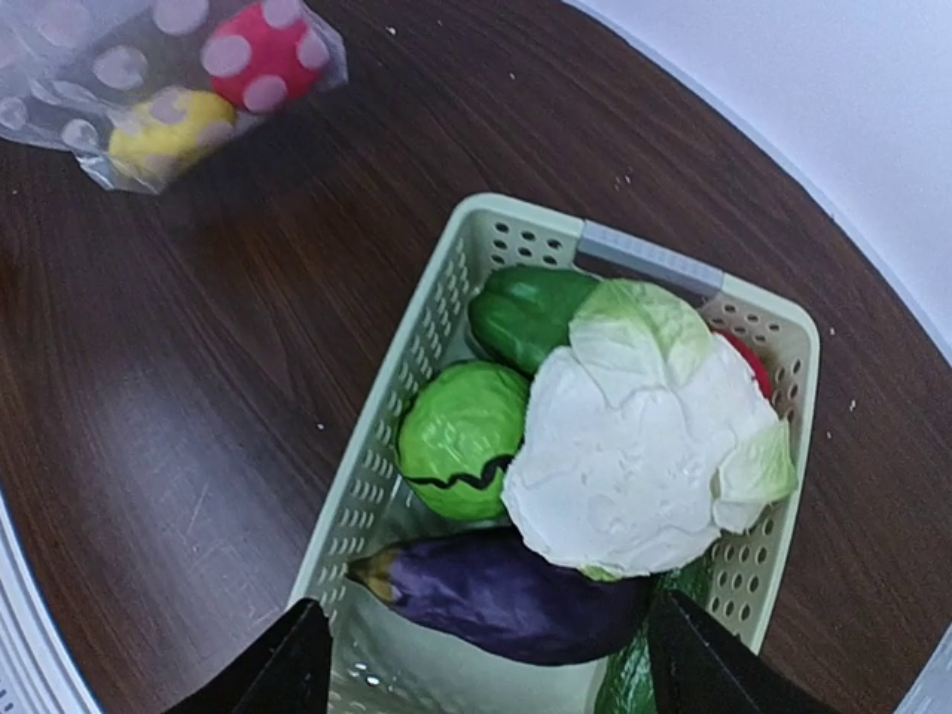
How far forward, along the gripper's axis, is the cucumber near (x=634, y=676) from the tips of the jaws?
0.071 m.
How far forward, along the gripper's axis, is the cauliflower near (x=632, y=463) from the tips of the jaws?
0.084 m.
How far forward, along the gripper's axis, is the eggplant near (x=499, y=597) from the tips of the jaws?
0.083 m.
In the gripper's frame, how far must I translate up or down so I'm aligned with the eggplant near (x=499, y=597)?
Down 0.094 m.
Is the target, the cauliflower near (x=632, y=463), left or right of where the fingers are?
Right.
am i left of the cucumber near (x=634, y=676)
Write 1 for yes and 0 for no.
1
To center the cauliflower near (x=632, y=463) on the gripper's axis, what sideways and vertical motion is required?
Right 0.053 m, down 0.021 m.
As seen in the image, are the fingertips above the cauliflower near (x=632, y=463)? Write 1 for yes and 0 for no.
0.
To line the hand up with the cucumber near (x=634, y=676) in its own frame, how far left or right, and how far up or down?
Right 0.077 m, down 0.155 m.
